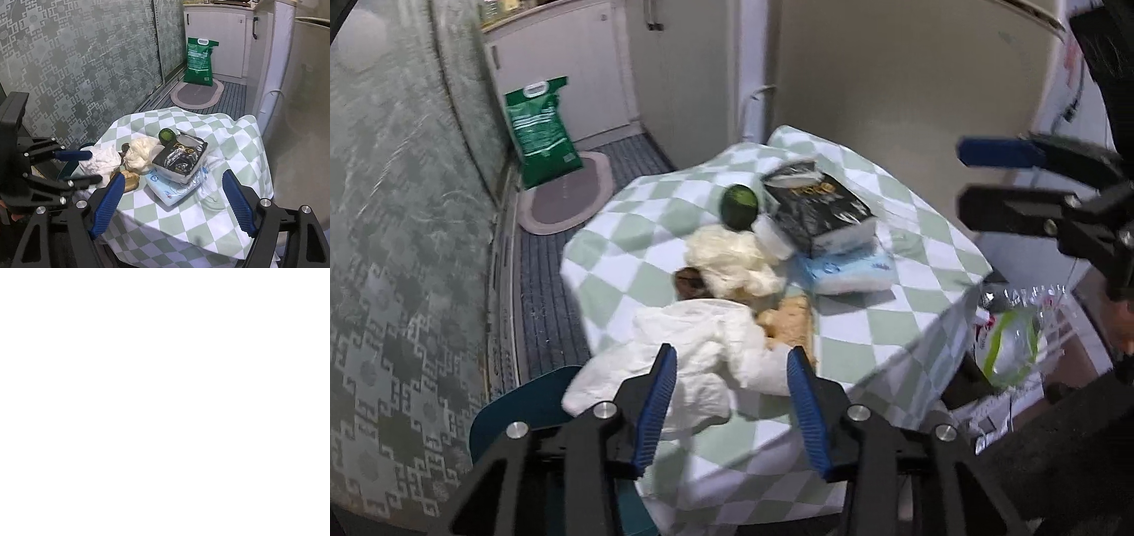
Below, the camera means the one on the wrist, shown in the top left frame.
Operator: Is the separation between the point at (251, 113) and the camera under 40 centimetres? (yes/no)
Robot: No.
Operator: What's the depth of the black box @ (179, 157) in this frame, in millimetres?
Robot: 207 millimetres.
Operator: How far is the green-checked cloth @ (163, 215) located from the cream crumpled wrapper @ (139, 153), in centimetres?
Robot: 10.5 centimetres.
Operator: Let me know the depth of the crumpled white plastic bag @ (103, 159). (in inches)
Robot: 9.2 inches.
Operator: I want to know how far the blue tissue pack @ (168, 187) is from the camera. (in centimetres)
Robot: 19.4 centimetres.
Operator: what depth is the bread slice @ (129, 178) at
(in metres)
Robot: 0.208 metres.
